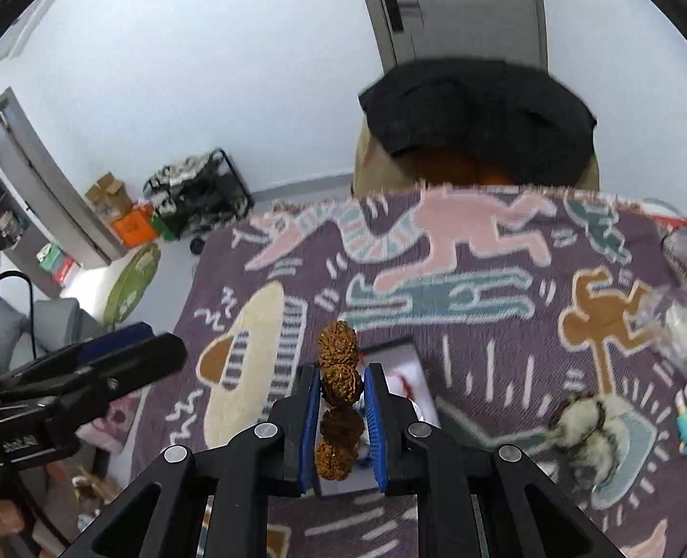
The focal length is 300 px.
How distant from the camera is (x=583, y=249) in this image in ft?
0.993

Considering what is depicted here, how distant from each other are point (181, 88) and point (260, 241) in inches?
61.02

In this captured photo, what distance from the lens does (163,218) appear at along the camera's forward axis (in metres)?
1.832

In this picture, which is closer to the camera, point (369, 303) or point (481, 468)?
point (481, 468)

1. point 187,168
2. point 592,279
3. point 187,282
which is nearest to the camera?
point 592,279

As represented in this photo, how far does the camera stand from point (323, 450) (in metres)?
0.120

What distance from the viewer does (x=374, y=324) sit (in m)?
0.321

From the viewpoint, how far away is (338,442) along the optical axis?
11.7cm

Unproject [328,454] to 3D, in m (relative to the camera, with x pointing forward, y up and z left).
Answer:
(0.118, -0.079, 0.007)

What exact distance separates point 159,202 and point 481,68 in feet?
6.693

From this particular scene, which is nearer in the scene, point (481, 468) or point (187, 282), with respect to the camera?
point (481, 468)

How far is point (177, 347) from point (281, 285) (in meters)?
0.280

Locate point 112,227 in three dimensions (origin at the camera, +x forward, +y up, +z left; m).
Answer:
(1.968, 0.484, 1.972)

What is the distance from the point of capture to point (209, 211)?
5.851 feet

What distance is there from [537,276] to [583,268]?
7.4cm

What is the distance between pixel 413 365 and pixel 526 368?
12.3cm

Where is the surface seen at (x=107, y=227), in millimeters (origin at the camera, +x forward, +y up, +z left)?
(1969, 483, 2039)

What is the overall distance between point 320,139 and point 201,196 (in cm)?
81.0

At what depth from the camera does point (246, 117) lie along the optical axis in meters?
1.455

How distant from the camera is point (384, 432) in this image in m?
0.078

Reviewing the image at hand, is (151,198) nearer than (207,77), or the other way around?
(207,77)

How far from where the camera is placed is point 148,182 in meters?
1.595

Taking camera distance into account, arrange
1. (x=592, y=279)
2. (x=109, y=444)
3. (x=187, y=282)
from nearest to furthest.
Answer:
(x=592, y=279)
(x=109, y=444)
(x=187, y=282)
